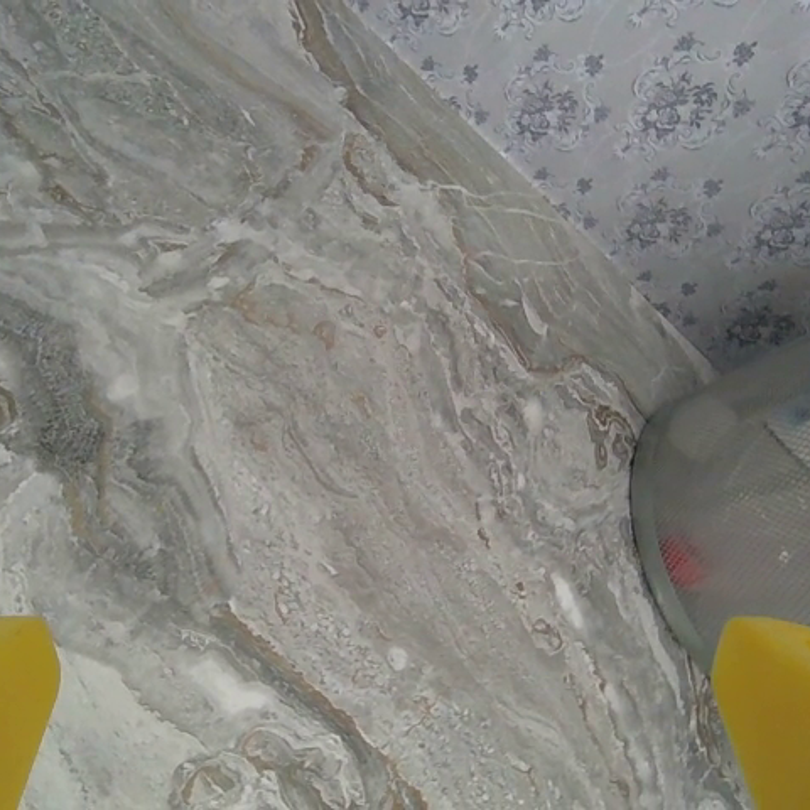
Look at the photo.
Distance from the fingertips to the patterned wallpaper at <721, 139>: 449 mm.
